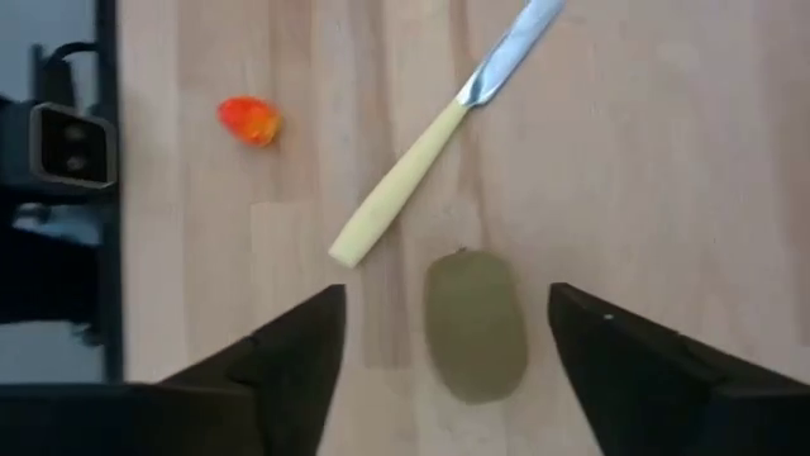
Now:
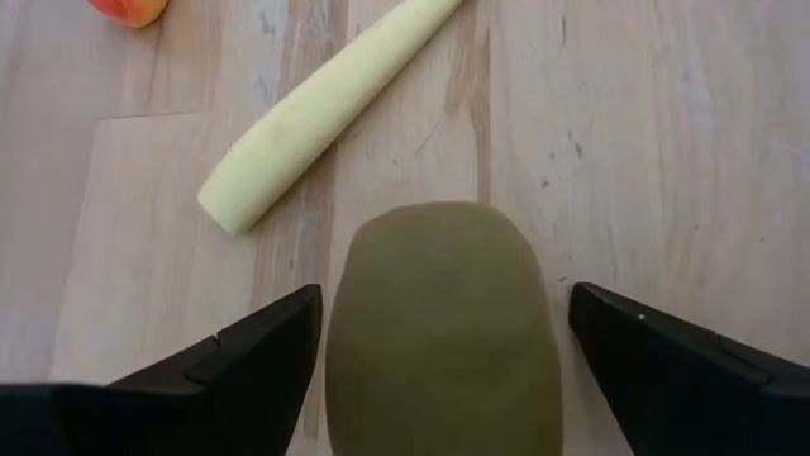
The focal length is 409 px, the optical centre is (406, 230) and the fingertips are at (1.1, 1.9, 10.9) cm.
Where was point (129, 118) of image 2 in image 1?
[269, 202]
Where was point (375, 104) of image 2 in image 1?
[420, 184]
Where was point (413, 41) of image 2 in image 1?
[437, 148]
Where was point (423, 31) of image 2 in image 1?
[442, 142]
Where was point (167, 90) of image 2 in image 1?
[289, 181]
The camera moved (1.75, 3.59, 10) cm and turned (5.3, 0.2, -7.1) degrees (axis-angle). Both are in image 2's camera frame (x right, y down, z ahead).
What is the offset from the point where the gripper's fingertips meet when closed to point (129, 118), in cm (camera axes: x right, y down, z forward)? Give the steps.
Match in image 1: (269, 202)
Lens distortion: small
Without the rotation = (269, 202) rotated by (-5.3, -0.2, 7.1) degrees = (270, 223)
Parallax in x = 270 - 129 = 141 px
Pixels from centre = 270 - 406 = -136 px
Depth = (focal length · move right - pixels from centre · move ahead) / parallax = (409 · 1.75 - (-136) · 10) / 141 = (715.75 - (-1360)) / 141 = 2075.75 / 141 = 14.7 cm
Right of the camera ≈ -10.1 cm
Down from the camera ≈ -4.1 cm
Offset = (right, down, depth) - fingertips = (-10.1, -4.1, 14.7) - (1.1, 1.9, 10.9) = (-11.2, -6.0, 3.8) cm
Is that point where the fingertips would close? no
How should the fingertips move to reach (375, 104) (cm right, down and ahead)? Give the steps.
Match in image 1: (420, 184)
Lens distortion: small
Without the rotation = (420, 184) rotated by (-5.3, -0.2, 7.1) degrees = (422, 224)
Parallax in y = 224 - 104 = 120 px
Pixels from centre = 224 - 230 = -6 px
Depth = (focal length · move down - pixels from centre · move ahead) / parallax = (409 · 3.59 - (-6) · 10) / 120 = (1468.31 - (-60)) / 120 = 1528.31 / 120 = 12.7 cm
Right of the camera = (x - centre x) · depth / focal length = (375 - 406) · 12.7 / 409 = -1.0 cm
Down from the camera = (y - centre y) · depth / focal length = (104 - 230) · 12.7 / 409 = -3.9 cm
Offset = (right, down, depth) - fingertips = (-1.0, -3.9, 12.7) - (1.1, 1.9, 10.9) = (-2.1, -5.8, 1.8) cm
Is that point where the fingertips would close? no
